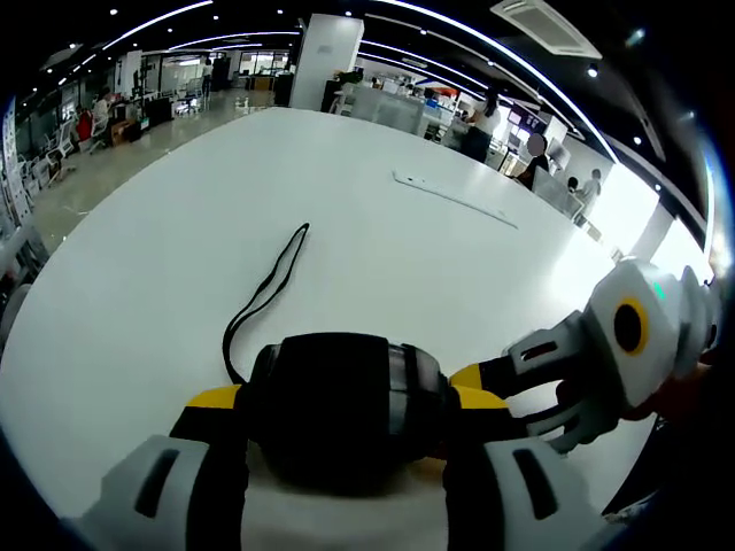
The direct distance between the surface at (487, 194) and the surface at (303, 312) works out to 579 mm.
Measured from the camera, the surface at (366, 77) is 4279 mm away.
The distance between the lens and the surface at (397, 265) is 243 mm.
Looking through the camera, the case near (339, 396) is about 66 mm away.
Judging by eye, the surface at (487, 194) is 540 mm from the camera.
Going straight from the case near (339, 396) to the surface at (185, 402) covers 117 mm.
